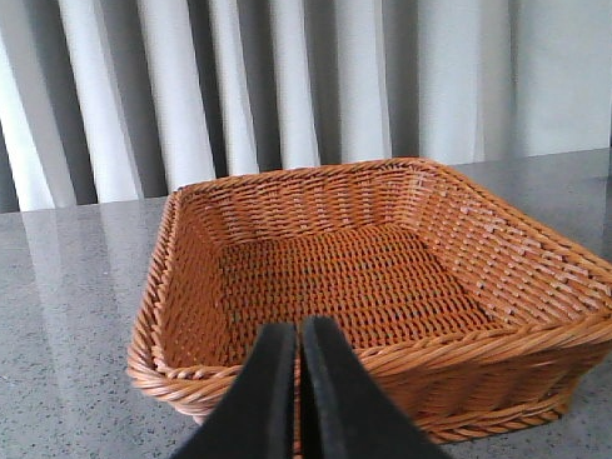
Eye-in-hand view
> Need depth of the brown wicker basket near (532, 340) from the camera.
25.4 cm
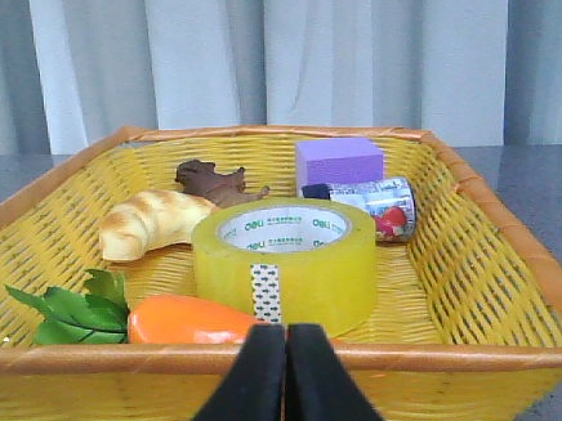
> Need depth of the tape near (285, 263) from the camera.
32.8 cm
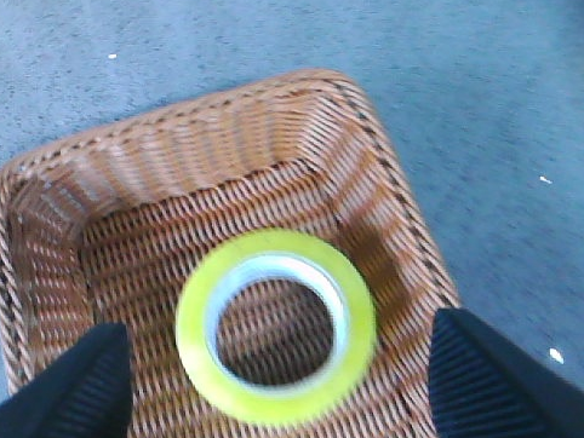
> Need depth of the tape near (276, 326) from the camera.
39.3 cm
